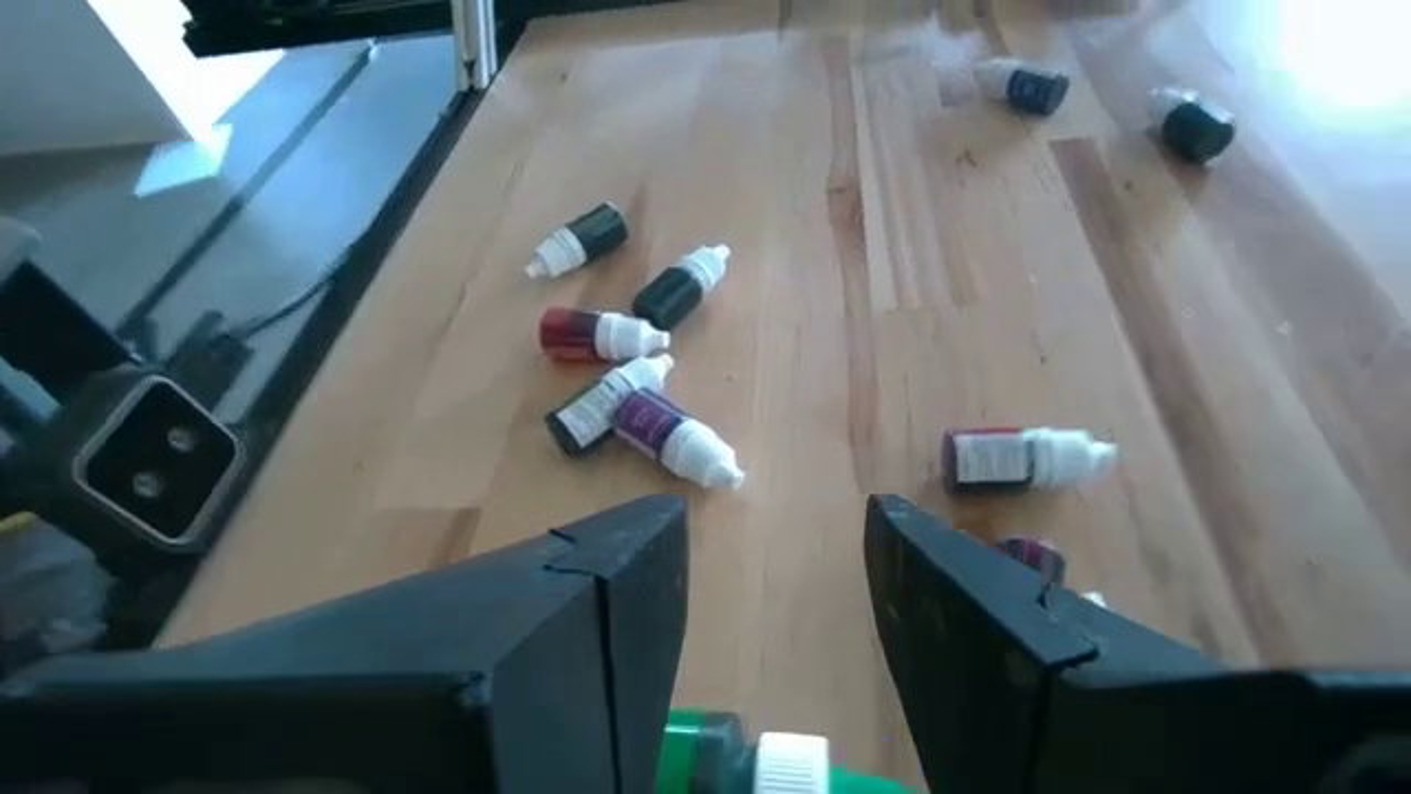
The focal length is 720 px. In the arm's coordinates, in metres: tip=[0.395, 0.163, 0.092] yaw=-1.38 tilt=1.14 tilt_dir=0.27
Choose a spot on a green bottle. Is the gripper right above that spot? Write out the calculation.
Green bottle: pixel (713, 762)
Where the gripper would land: (832, 743)
Gap right in the picture ≈ -0.023 m
Gap up in the picture ≈ -0.014 m
Picture right, in the arm's axes = (cos(yaw), sin(yaw)) = (cos(-1.38), sin(-1.38)) = (0.190, -0.982)
Picture up, in the arm's axes = (-sin(yaw), cos(yaw)) = (0.982, 0.190)
Move = gap right * picture right + gap up * picture up = -0.023 * (0.190, -0.982) + (-0.014) * (0.982, 0.190) = (-0.018, 0.020) m
Goal = tip + move = (0.395, 0.163) + (-0.018, 0.020) = (0.377, 0.183) m
Distance to move = sqrt((-0.018)^2 + 0.020^2) = 0.027 m
Lined up (within 0.02 m)? 0.027 >= 0.02, so no
